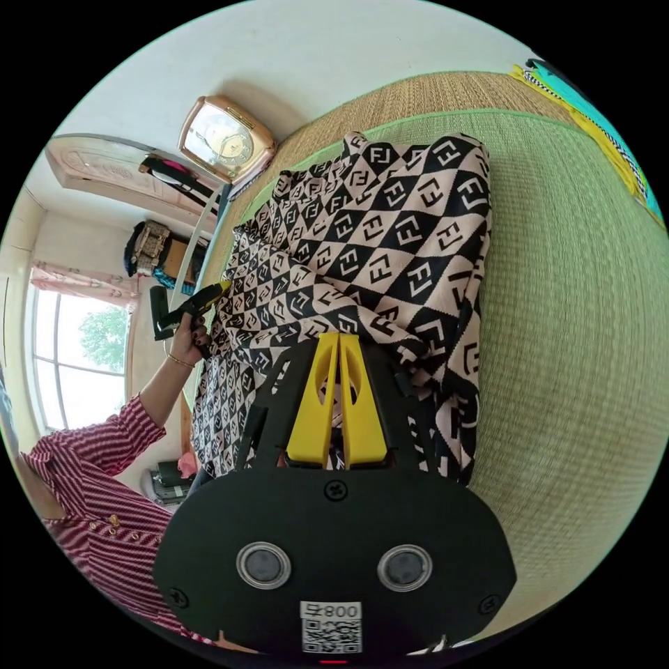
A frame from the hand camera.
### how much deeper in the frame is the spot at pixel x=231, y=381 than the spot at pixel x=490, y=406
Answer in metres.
0.224

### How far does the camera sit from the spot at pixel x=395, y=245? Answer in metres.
0.159

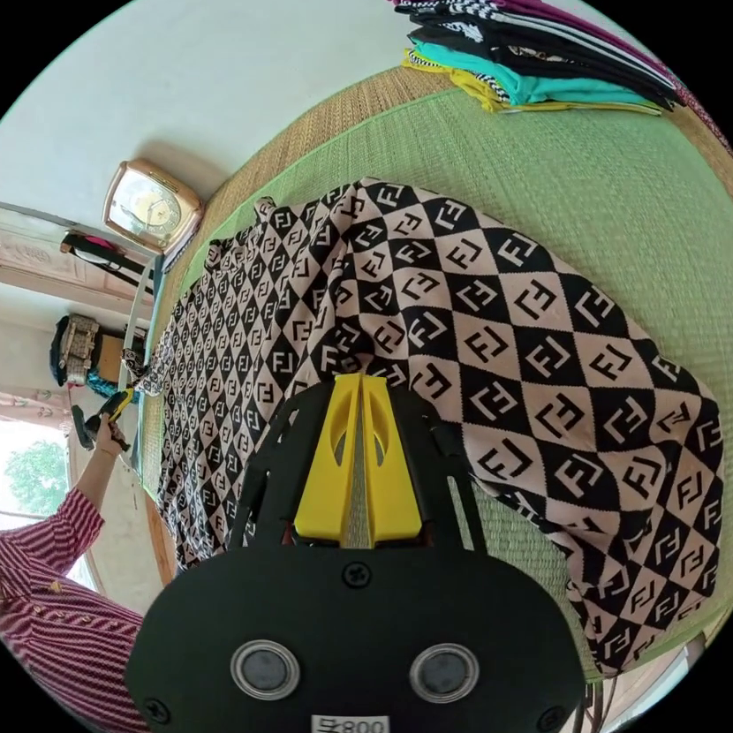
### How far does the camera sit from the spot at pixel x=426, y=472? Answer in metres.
0.073

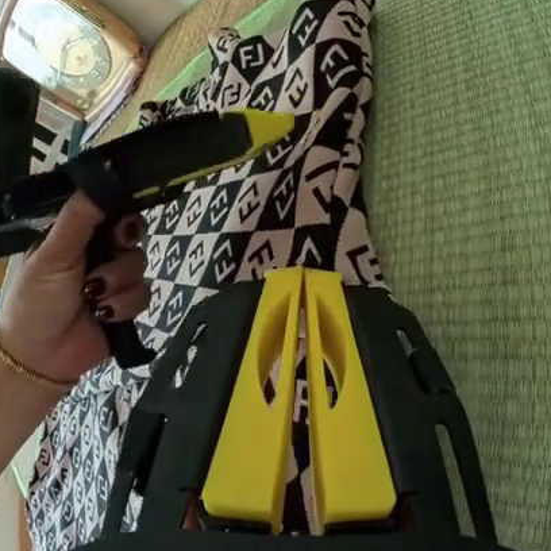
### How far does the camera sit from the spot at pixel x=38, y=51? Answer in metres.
0.742

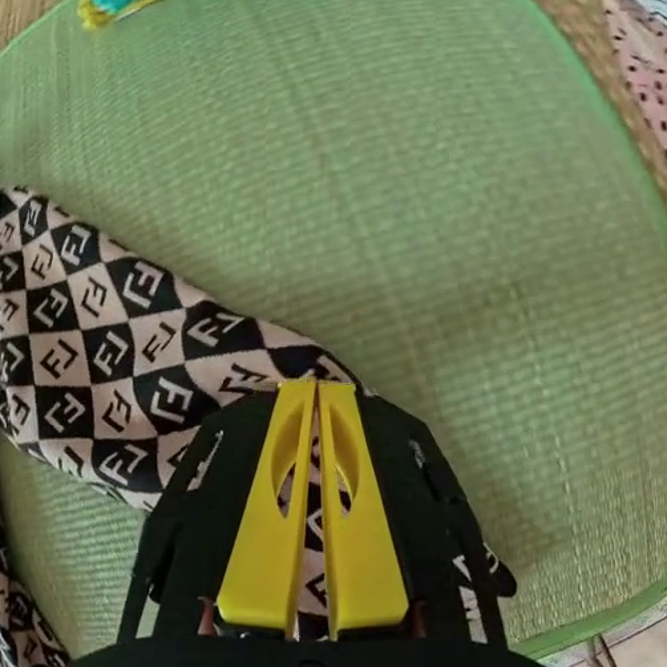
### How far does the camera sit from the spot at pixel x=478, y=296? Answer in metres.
0.159

